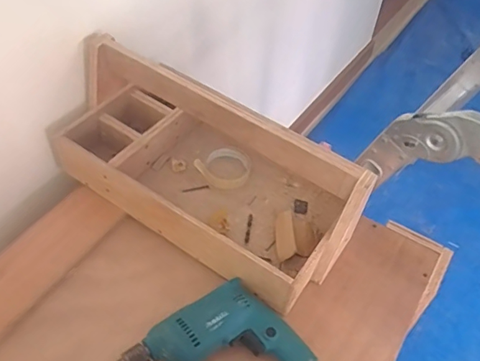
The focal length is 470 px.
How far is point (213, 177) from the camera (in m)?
0.862
